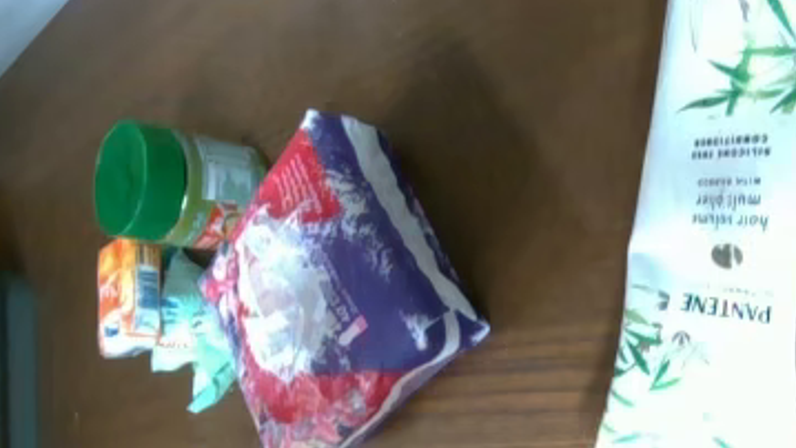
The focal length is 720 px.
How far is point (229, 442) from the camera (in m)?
0.471
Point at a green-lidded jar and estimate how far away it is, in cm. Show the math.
Pixel: (174, 180)
Edges: (164, 242), (187, 136)
Apparent span = sqrt((187 - 164)^2 + (242 - 136)^2) = 108 px
True span: about 6.1 cm
Distance from the camera = focal length * true span / apparent span = 720 * 6.1 / 108 = 40.7 cm
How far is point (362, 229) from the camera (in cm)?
31.1
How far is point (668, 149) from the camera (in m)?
0.236
